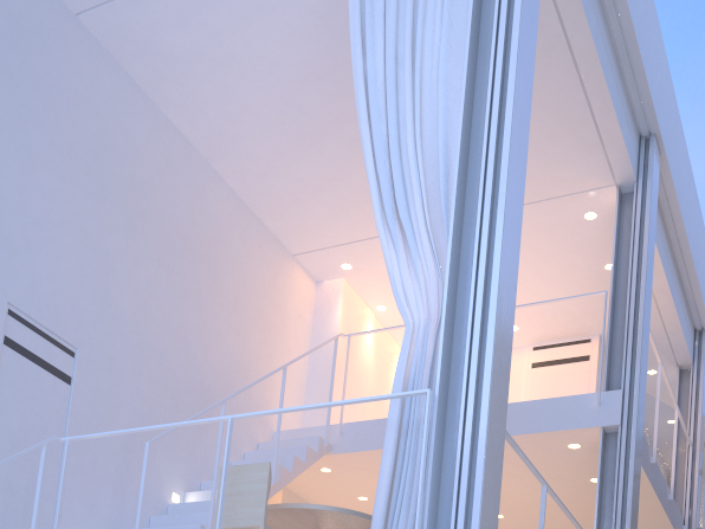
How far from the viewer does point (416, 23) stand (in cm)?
369

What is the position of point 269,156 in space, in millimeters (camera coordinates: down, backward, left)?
(-457, -5195, 393)

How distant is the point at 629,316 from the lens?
4.75 meters

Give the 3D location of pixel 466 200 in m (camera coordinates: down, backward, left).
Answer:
(-0.16, -3.17, -0.33)

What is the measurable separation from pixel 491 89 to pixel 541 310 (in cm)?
306

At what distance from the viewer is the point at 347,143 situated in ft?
16.6

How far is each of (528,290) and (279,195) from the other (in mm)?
1513

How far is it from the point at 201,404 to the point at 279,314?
0.96 metres

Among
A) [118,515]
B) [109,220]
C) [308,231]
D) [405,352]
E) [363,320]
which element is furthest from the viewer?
[363,320]

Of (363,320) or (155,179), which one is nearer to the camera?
(155,179)

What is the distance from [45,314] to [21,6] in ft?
3.57

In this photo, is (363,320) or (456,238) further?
(363,320)

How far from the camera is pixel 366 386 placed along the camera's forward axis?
19.9ft

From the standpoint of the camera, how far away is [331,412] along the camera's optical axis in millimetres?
5616

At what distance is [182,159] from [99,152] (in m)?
0.60

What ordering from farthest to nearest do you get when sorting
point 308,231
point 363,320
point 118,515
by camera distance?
point 363,320
point 308,231
point 118,515

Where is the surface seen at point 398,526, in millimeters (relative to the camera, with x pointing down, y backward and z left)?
(689, -2767, -136)

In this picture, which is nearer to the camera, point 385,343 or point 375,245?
point 375,245

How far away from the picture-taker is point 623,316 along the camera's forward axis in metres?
4.85

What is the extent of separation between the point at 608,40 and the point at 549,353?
2.13 m

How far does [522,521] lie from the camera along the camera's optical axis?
5752 millimetres

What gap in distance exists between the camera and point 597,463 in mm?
4892

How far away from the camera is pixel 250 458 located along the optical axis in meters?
5.02
